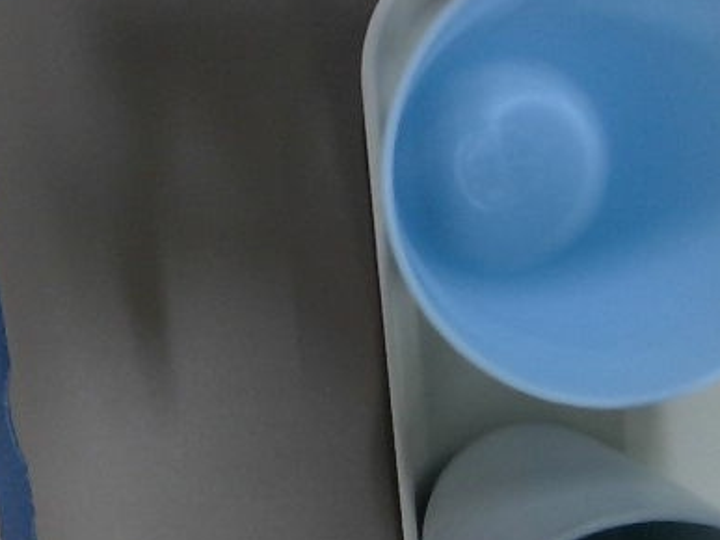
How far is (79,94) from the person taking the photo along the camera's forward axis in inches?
8.21

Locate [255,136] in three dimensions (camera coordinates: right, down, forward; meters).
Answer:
(-0.026, -0.033, 0.213)

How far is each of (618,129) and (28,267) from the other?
0.146 m

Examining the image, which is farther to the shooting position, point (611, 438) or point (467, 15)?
point (611, 438)

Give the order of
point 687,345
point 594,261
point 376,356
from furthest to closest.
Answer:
point 376,356 → point 594,261 → point 687,345

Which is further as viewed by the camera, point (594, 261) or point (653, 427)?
point (653, 427)

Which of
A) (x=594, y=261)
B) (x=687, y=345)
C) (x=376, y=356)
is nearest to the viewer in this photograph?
(x=687, y=345)

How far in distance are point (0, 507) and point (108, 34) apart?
123 mm

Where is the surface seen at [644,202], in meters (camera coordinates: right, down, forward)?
(0.062, -0.015, 0.190)

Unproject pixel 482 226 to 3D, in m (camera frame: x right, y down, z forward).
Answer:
(0.031, -0.011, 0.217)

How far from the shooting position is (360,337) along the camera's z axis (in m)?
0.223

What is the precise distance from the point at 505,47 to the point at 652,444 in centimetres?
11.1

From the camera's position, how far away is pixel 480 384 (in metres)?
0.225

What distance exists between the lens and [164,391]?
220 mm

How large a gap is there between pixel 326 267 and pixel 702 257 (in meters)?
0.092

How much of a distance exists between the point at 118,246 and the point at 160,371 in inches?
1.32

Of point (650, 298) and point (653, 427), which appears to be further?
point (653, 427)

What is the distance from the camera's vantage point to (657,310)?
164mm

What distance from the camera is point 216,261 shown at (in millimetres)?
217

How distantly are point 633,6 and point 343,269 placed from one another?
0.094m

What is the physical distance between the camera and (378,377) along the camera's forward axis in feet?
0.737

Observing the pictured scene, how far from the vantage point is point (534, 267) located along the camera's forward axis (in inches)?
8.50

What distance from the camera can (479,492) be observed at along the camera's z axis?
0.196 metres
